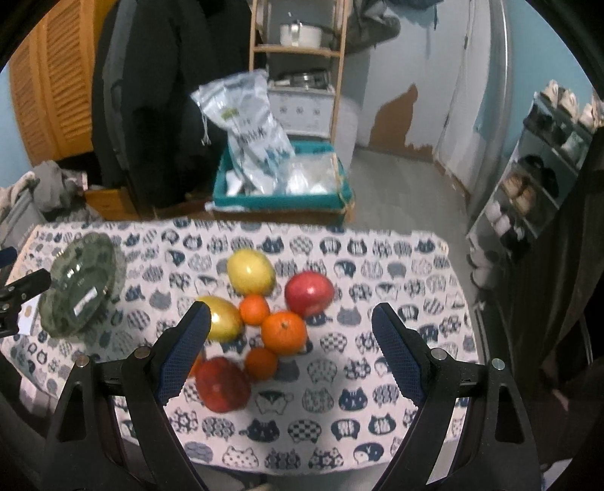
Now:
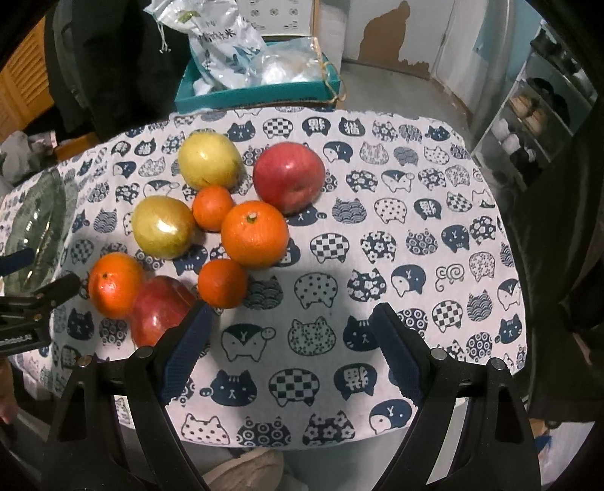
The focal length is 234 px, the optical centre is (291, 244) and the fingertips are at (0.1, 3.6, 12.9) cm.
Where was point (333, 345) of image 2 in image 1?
[332, 407]
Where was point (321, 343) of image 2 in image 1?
[323, 405]
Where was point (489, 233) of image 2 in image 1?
[455, 328]
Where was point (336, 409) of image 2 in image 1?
[331, 446]
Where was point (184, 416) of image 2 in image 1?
[226, 447]
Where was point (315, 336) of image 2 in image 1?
[320, 400]
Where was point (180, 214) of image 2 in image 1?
[233, 314]
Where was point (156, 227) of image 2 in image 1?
[214, 320]
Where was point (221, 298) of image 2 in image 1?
[259, 373]
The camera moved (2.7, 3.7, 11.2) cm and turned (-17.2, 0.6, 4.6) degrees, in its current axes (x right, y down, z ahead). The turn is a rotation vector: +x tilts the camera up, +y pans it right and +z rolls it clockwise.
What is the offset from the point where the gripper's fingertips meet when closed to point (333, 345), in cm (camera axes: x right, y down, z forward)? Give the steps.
Match in image 1: (332, 407)
Lens distortion: too large to triangulate
Depth by eye ≈ 19.1 cm
Right of the camera ≈ 3.7 cm
Down from the camera ≈ 9.0 cm
From the fingertips = (right, down, depth) - fingertips = (3.7, 9.0, 19.1) - (0.1, 3.6, 12.9) = (3.6, 5.4, 6.2) cm
Would the fingertips close on that exact spot? no
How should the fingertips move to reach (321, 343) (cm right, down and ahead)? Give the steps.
Match in image 1: (323, 405)
Lens distortion: too large to triangulate
Depth by eye ≈ 19.2 cm
Right of the camera ≈ 2.6 cm
Down from the camera ≈ 8.7 cm
From the fingertips = (right, down, depth) - fingertips = (2.6, 8.7, 19.2) - (0.1, 3.6, 12.9) = (2.5, 5.1, 6.3) cm
Would the fingertips close on that exact spot? no
